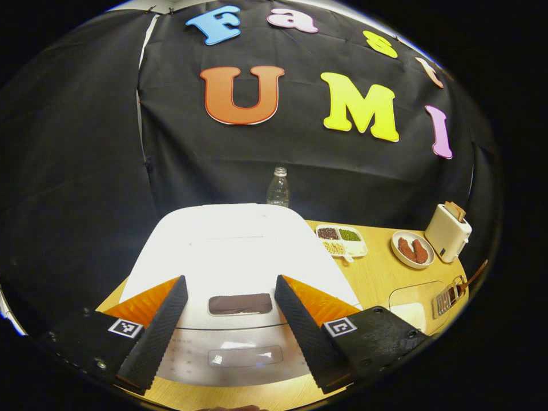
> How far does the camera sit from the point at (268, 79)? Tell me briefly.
The z-distance from the camera to the point at (268, 79) is 50.7 centimetres.
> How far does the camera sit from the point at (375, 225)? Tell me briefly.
The z-distance from the camera to the point at (375, 225) is 72.1 centimetres.
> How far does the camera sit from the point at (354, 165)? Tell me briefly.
The z-distance from the camera to the point at (354, 165) is 63.6 centimetres.
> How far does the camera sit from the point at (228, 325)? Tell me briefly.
The z-distance from the camera to the point at (228, 325) is 11.4 centimetres.
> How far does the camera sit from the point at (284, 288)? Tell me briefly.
The z-distance from the camera to the point at (284, 288) is 13.6 centimetres.
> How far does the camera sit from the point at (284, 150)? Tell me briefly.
The z-distance from the camera to the point at (284, 150) is 61.8 centimetres.
